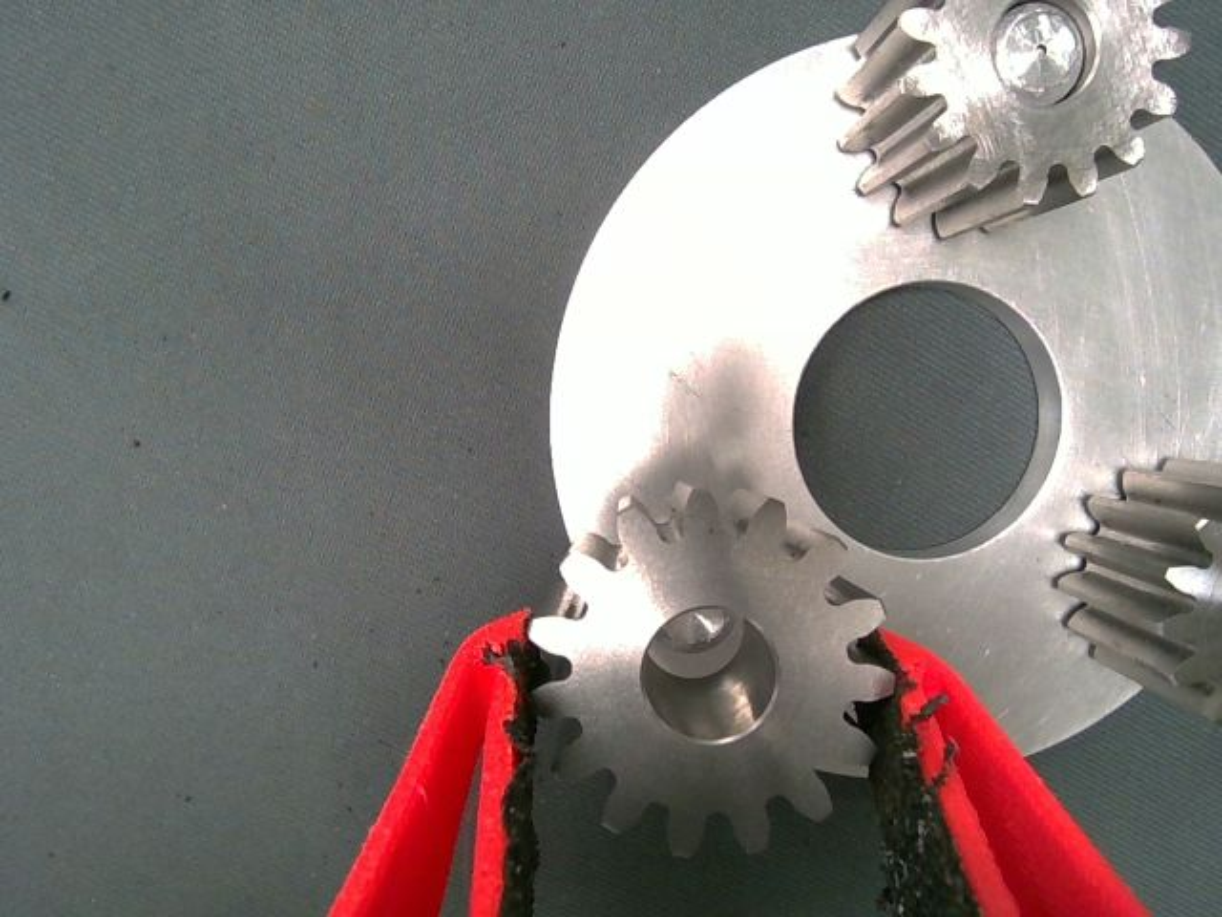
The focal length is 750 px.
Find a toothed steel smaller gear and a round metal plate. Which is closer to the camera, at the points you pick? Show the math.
Toothed steel smaller gear: pixel (715, 682), depth ≈ 9.3 cm
Round metal plate: pixel (739, 243), depth ≈ 13.2 cm
Comparison: 9.3 < 13.2
Closer to the camera: toothed steel smaller gear
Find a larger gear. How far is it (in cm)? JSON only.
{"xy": [999, 106], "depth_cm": 10.6}
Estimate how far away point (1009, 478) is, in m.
0.15
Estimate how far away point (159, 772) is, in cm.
14.4
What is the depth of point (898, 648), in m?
0.09
